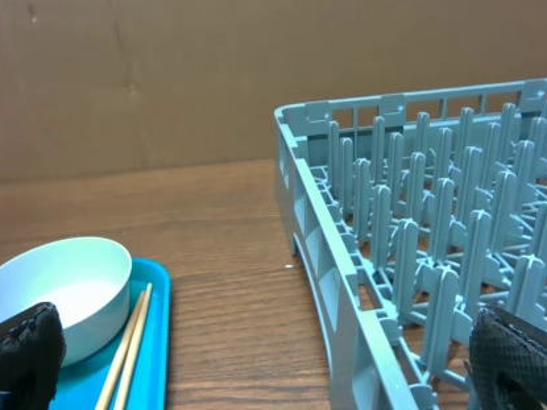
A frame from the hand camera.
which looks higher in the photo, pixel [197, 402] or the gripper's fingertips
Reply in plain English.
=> In the photo, the gripper's fingertips appear higher than pixel [197, 402].
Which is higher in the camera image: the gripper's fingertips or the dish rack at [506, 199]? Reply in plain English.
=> In the camera image, the dish rack at [506, 199] appears higher than the gripper's fingertips.
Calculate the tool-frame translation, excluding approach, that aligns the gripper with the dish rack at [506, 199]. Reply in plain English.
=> Move the gripper 19.5 cm to the right and 9.3 cm down.
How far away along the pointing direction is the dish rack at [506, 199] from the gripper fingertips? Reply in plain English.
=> Approximately 23.4 cm.
